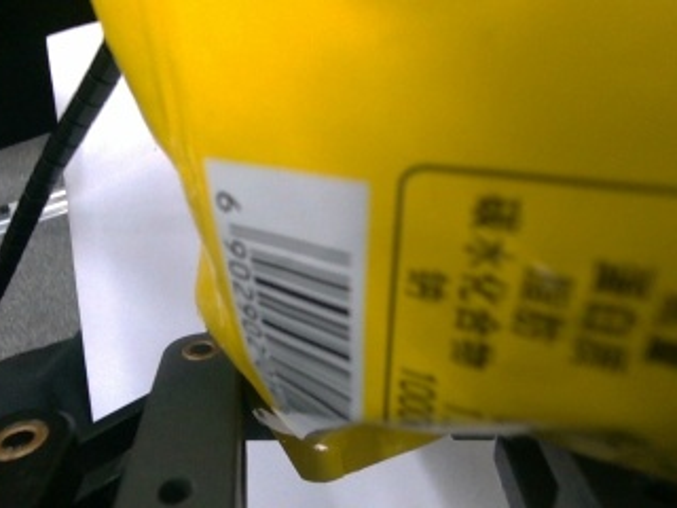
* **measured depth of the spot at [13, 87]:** 94 cm
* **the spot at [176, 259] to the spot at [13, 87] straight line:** 103 cm
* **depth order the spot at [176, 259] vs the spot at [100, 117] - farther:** The spot at [100, 117]
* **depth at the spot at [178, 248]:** 20 cm
